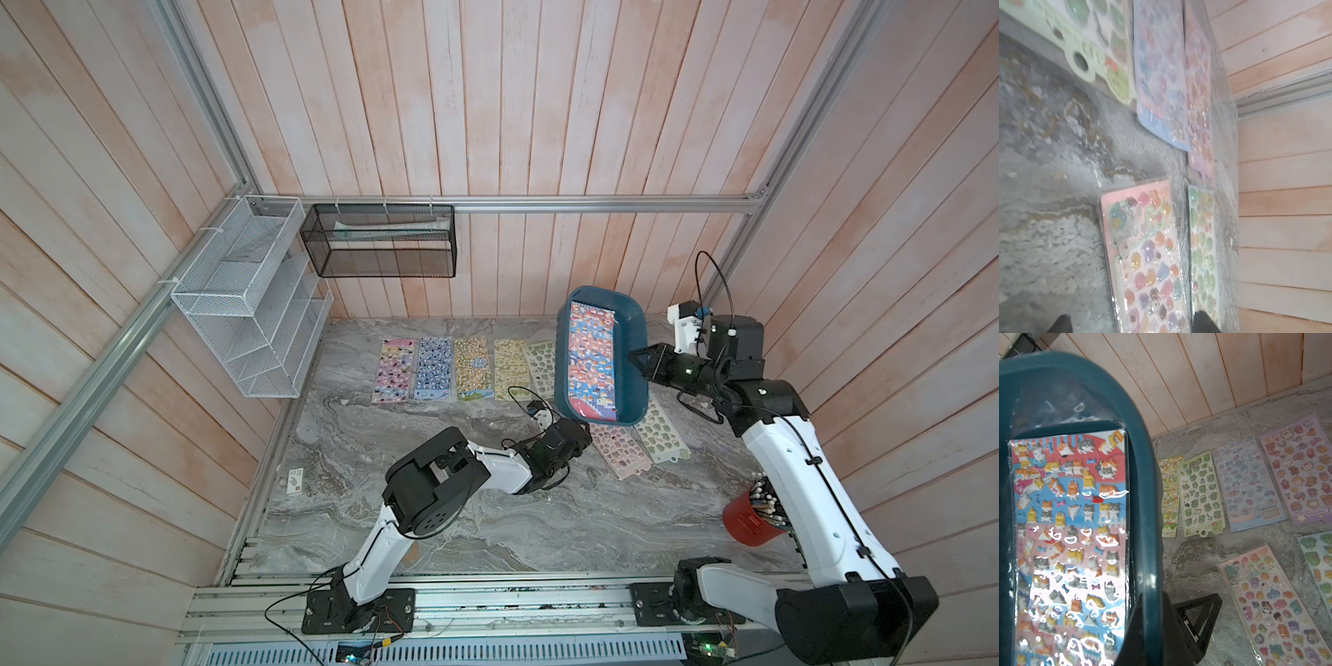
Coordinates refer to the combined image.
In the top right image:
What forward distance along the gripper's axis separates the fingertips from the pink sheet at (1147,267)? 0.060 m
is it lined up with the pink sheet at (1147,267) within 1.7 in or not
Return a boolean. true
